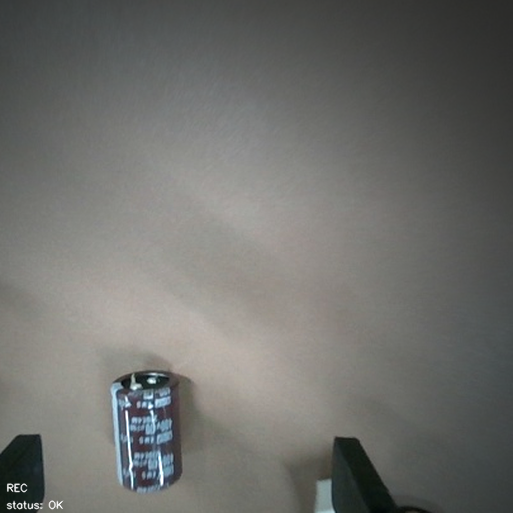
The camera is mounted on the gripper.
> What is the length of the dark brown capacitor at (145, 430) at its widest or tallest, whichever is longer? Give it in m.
0.053
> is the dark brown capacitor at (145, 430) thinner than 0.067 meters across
Yes
